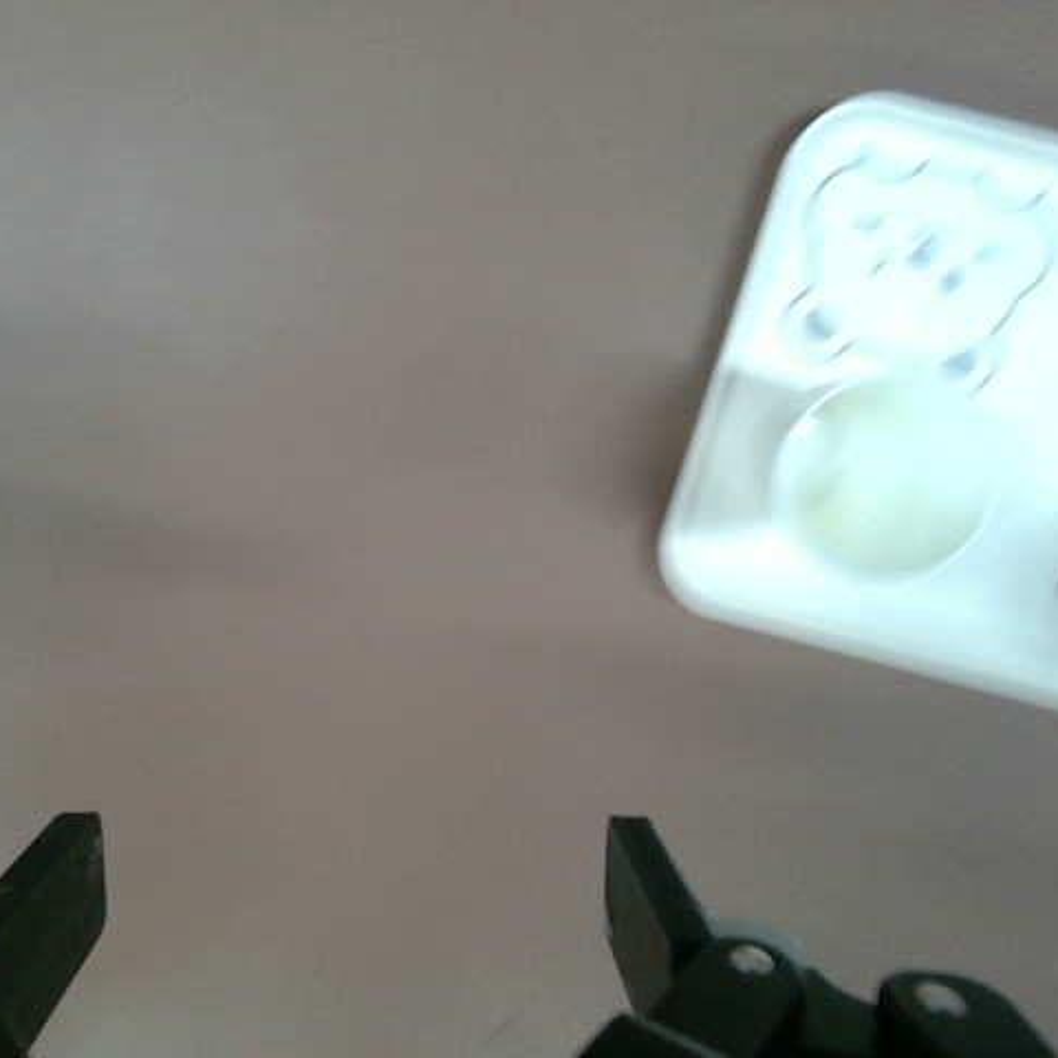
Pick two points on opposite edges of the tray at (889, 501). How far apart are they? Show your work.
Physical span ≈ 23.3 cm
Opposite edges: (874, 660), (1016, 123)
Apparent span = √((1016 − 874)² + (660 − 123)²) = 555 px
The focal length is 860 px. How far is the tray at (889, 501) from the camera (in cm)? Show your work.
Depth = focal length × physical span / apparent span = 860 × 23.3 / 555 = 36.1 cm
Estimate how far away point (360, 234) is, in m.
0.375
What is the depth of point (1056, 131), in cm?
34.5
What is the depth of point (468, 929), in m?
0.439
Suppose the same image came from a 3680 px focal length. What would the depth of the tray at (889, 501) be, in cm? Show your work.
Depth = focal length × physical span / apparent span = 3680 × 23.3 / 555 = 154.5 cm
